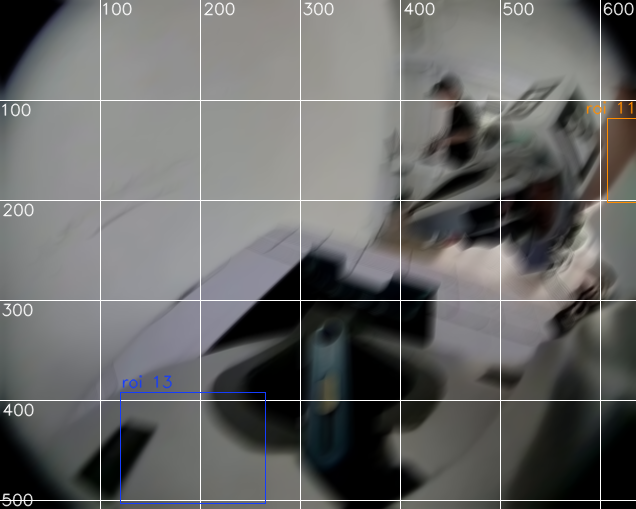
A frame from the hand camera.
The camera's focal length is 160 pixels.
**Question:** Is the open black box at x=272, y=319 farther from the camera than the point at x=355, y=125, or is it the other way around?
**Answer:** the point at x=355, y=125

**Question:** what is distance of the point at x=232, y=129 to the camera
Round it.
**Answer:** 18 cm

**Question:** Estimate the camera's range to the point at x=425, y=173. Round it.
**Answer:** 172 cm

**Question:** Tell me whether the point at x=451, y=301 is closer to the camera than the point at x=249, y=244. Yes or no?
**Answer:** yes

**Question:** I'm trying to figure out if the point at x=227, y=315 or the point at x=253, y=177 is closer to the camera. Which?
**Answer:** the point at x=227, y=315

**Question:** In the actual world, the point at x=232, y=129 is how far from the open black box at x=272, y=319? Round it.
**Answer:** 25 cm

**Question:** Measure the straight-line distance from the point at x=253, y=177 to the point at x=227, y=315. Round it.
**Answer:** 21 cm

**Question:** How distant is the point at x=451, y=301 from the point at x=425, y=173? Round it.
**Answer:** 231 cm

